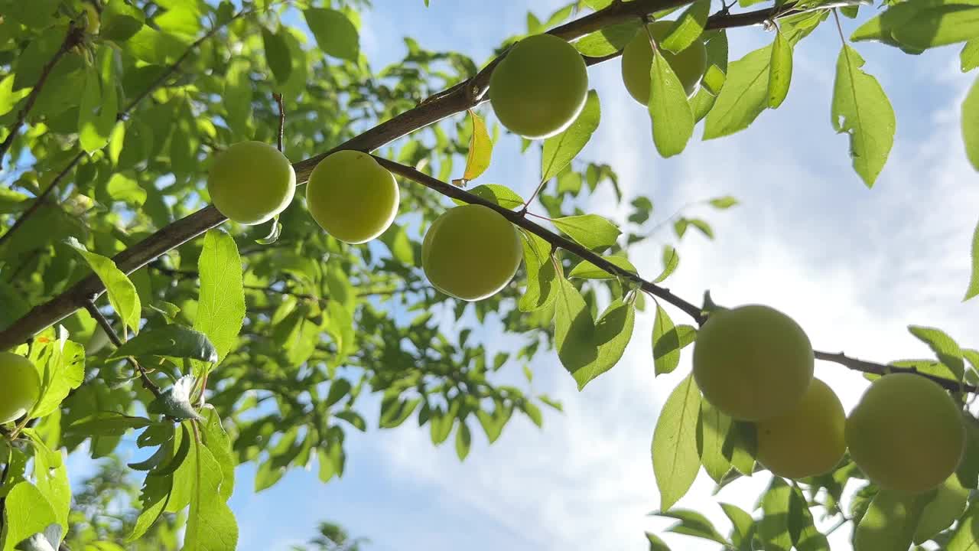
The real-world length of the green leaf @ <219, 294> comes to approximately 41mm.
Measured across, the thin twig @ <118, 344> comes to 3mm.
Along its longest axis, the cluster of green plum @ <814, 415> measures 76mm.
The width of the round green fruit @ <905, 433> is 31mm.
